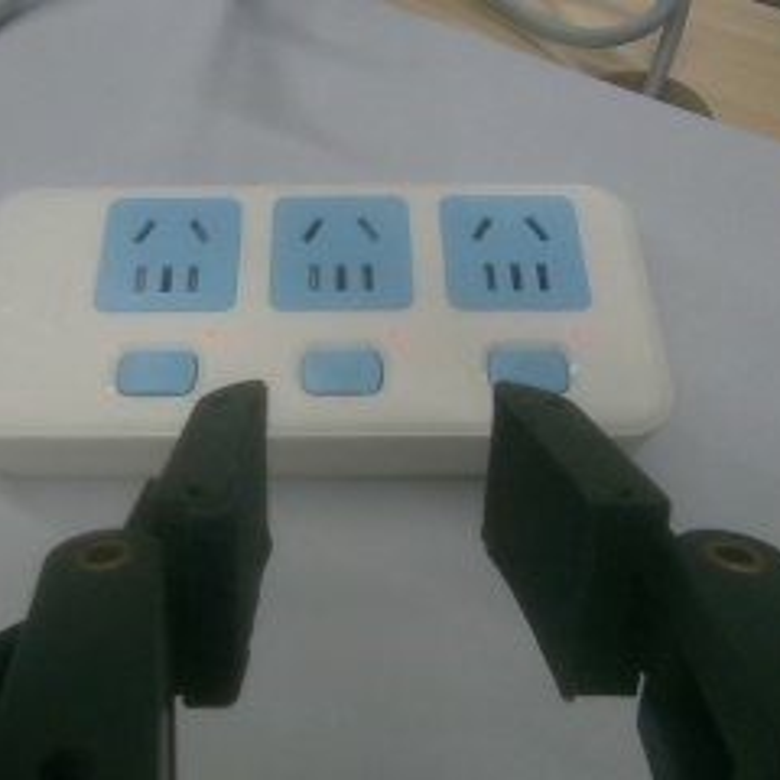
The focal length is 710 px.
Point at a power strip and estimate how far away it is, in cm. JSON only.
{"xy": [303, 336], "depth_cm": 16.3}
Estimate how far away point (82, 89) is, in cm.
23.9
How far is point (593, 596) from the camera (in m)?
0.075
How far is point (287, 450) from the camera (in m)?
0.161
